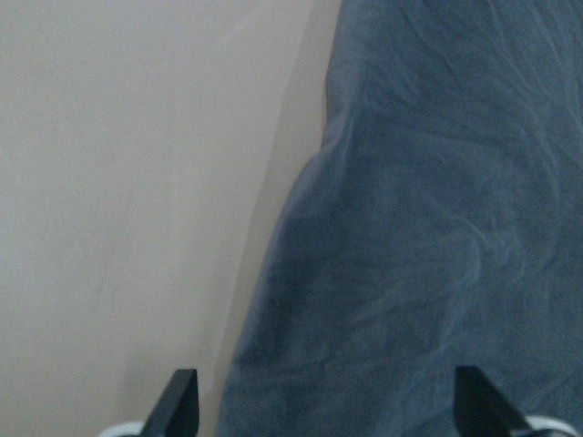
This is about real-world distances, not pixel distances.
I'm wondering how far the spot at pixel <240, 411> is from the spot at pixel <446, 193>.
The distance is about 17.6 cm.
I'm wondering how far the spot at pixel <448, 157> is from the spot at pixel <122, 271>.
The distance is about 20.4 cm.
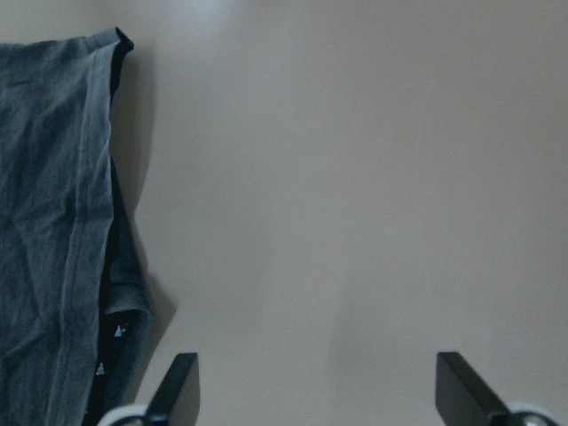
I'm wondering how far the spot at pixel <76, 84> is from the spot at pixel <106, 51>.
The distance is about 3.4 cm.
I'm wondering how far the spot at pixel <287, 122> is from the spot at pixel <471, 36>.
The distance is about 17.7 cm.
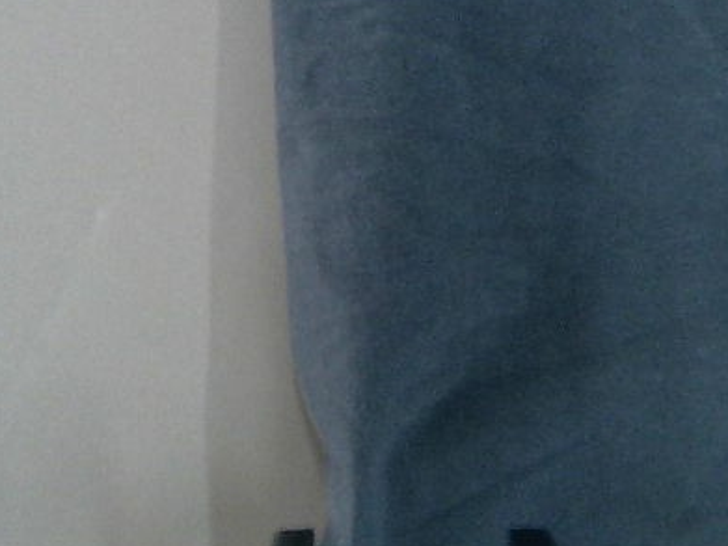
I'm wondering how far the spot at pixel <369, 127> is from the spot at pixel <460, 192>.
The distance is about 2.6 cm.
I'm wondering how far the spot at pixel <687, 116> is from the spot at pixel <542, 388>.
The distance is about 8.2 cm.
